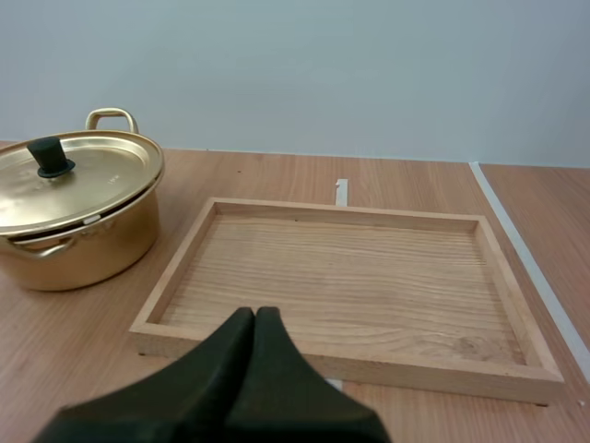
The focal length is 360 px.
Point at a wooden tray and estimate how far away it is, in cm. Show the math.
Location: (390, 297)
Opposite edges: (166, 268), (530, 312)
Apparent size = √((530 − 166)² + (312 − 268)²) = 367 px
True size ≈ 26.0 cm
Depth = focal length × true size ÷ apparent size = 360 × 26.0 ÷ 367 = 25.5 cm
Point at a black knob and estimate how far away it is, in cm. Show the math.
Location: (46, 149)
Opposite edges: (43, 137), (59, 176)
Apparent size = √((59 − 43)² + (176 − 137)²) = 42 px
True size ≈ 3.1 cm
Depth = focal length × true size ÷ apparent size = 360 × 3.1 ÷ 42 = 26.6 cm
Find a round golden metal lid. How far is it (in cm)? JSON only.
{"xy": [120, 163], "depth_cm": 31.1}
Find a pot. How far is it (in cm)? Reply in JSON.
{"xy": [78, 203], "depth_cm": 25.9}
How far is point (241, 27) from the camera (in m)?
0.390
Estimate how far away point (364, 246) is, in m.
0.313
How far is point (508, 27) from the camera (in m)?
0.358
